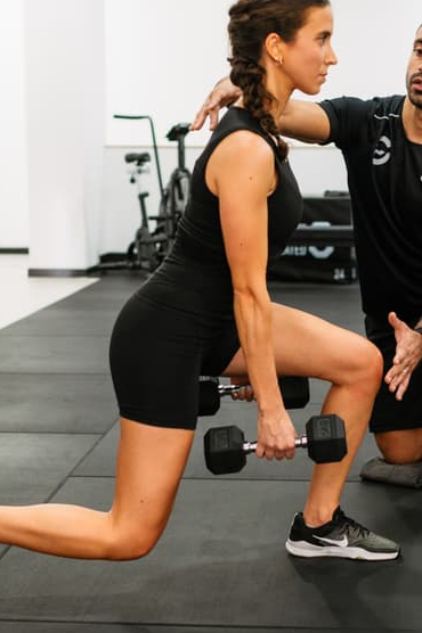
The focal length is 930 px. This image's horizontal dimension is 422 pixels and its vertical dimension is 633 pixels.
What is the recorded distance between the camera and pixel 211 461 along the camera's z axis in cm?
163

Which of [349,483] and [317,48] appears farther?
[349,483]

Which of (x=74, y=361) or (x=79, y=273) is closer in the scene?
(x=74, y=361)

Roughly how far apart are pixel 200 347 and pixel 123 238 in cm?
584

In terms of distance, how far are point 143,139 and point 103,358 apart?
4.42 metres

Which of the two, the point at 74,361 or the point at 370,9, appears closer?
the point at 74,361

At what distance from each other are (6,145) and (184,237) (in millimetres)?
6851

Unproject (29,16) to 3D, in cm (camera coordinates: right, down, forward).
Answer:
(-129, -214, 662)

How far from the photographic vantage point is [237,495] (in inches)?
95.5

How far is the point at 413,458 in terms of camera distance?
2462mm

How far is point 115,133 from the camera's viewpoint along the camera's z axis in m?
8.40

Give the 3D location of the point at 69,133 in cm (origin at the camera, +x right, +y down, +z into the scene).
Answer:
(-102, -132, 674)

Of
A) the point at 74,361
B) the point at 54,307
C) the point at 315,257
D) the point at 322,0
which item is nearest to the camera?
the point at 322,0

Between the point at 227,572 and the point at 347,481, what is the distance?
0.68 m

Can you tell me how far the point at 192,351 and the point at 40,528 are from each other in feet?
1.37

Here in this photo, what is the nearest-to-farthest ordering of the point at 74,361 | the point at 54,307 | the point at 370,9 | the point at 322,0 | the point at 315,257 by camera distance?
the point at 322,0
the point at 74,361
the point at 54,307
the point at 315,257
the point at 370,9

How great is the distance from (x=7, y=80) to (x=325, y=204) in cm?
326

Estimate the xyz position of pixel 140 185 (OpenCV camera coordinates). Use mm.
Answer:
(-530, -999, 7073)

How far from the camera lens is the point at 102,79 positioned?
7192mm

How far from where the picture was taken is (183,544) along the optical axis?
2.11 m

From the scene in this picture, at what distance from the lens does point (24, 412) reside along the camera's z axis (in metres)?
3.26

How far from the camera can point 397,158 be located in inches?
89.6

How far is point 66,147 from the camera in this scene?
22.2 ft
